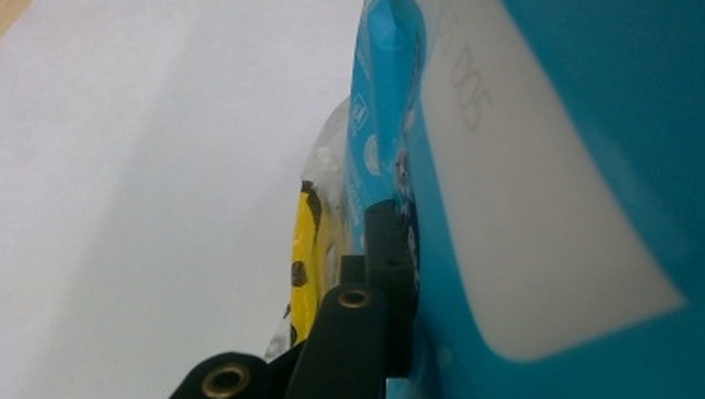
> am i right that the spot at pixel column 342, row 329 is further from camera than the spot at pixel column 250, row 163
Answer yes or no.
no
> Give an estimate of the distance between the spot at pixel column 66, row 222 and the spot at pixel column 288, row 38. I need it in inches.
9.5
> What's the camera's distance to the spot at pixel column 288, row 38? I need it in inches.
15.1
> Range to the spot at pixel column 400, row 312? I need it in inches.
3.2
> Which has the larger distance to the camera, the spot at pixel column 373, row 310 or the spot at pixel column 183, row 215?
spot at pixel column 183, row 215
